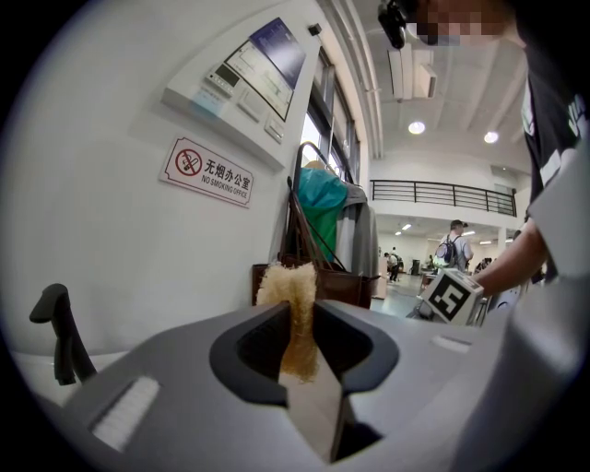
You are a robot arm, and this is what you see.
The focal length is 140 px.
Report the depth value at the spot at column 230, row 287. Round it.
38cm

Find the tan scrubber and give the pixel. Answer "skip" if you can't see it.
column 287, row 280

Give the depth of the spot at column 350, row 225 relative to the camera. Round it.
59cm

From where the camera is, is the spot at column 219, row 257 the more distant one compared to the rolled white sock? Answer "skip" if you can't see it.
skip

